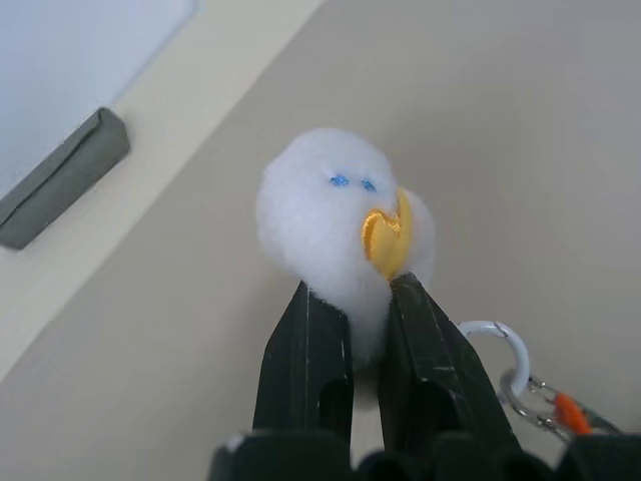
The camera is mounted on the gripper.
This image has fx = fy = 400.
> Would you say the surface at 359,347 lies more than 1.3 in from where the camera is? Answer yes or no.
yes
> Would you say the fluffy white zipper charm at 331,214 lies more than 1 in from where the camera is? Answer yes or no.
yes
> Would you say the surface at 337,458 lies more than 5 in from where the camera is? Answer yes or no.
no
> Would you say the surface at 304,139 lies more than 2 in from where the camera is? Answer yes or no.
yes
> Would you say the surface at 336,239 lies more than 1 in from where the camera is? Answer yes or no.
yes
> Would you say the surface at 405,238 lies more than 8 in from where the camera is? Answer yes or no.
no
